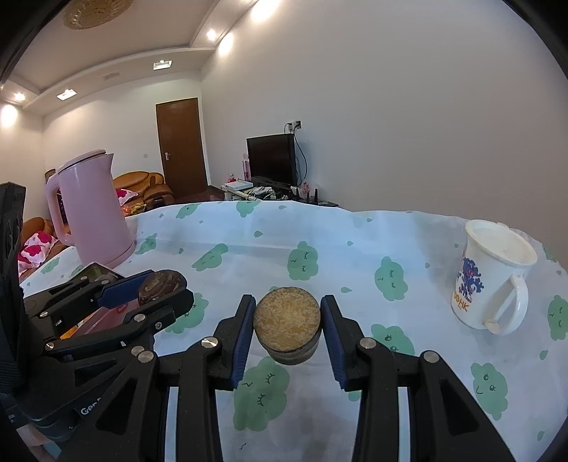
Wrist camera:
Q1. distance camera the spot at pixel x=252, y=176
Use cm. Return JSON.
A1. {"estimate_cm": 224.0}

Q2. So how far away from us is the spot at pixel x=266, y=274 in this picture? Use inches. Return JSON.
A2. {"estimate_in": 11.3}

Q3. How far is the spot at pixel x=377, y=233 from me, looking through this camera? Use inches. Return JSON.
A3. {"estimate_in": 11.3}

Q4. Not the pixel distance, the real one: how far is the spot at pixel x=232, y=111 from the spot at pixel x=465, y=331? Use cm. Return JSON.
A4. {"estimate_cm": 312.8}

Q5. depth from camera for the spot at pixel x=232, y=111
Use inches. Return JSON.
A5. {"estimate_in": 97.7}

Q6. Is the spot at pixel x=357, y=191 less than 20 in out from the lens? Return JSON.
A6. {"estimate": false}

